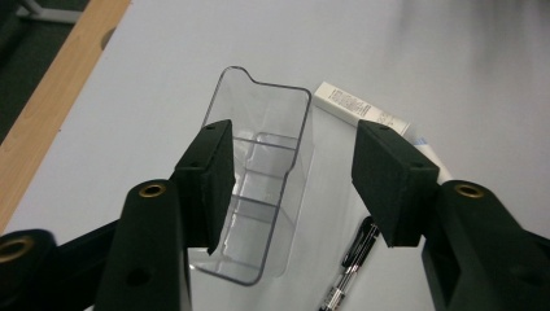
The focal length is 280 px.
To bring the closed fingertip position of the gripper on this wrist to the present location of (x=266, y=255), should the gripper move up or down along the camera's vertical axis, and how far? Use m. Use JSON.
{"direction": "down", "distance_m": 0.046}

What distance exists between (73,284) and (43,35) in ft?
6.043

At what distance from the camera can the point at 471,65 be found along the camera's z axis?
0.272 m

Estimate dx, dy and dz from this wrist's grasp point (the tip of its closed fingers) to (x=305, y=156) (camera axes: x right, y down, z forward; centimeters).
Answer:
(1.4, -0.6, 10.5)

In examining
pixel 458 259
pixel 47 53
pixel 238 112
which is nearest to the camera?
pixel 458 259

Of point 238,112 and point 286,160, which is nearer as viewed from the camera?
point 238,112

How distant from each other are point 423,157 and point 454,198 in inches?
0.60

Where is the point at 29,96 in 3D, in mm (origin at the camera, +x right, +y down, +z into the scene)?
(-1111, -266, 1266)

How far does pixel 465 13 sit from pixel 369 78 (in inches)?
4.99

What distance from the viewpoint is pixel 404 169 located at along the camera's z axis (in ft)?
0.253

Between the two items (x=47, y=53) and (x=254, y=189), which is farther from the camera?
(x=47, y=53)

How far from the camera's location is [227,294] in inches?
9.32

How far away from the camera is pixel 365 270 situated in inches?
8.89

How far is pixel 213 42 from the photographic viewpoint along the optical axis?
0.337 meters

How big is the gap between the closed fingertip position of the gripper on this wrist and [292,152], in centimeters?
16.0

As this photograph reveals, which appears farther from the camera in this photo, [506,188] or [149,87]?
[149,87]

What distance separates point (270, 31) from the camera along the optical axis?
0.329 m

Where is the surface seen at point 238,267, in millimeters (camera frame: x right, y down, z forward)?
(-31, 98, 243)

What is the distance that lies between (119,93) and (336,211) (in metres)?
0.280

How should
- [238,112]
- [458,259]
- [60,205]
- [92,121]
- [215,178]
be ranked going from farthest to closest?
[92,121] → [60,205] → [238,112] → [215,178] → [458,259]

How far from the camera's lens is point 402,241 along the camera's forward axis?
0.273ft

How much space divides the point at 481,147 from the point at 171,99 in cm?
31.1

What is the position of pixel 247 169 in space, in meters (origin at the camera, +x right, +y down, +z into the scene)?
(-0.026, 0.014, 0.274)

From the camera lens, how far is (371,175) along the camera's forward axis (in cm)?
9.8

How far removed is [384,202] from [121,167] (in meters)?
0.286

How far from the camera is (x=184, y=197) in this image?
8.1cm

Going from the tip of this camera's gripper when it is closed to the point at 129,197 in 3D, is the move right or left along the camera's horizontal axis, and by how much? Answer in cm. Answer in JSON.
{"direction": "left", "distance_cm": 4.8}
